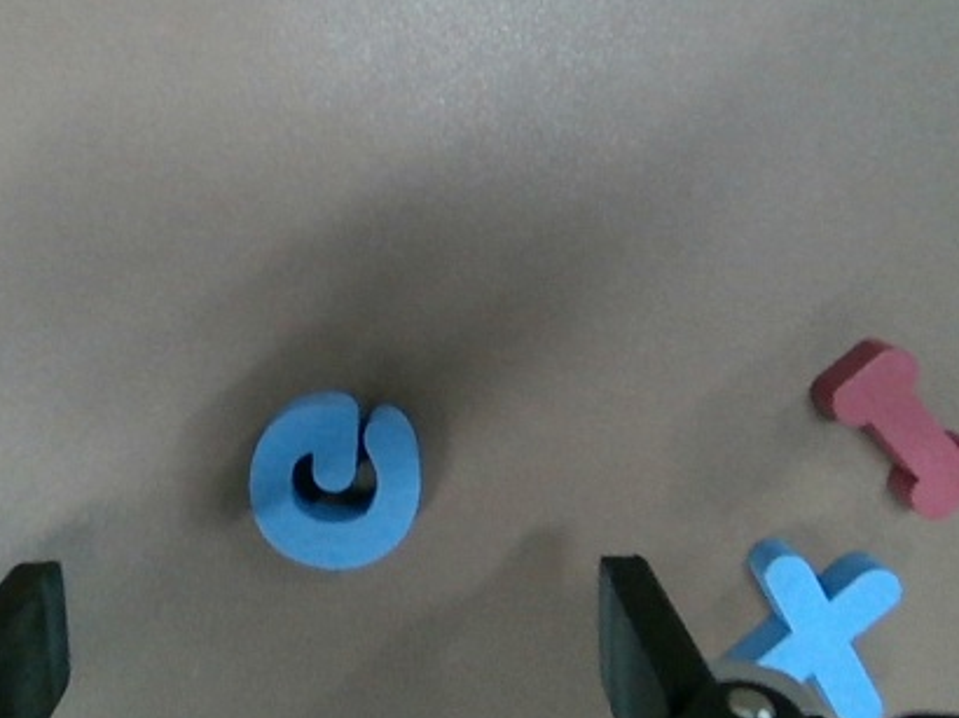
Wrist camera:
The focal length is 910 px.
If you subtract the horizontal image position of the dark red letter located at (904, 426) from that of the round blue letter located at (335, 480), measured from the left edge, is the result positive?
No.
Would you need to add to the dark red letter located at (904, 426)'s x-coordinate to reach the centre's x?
No.
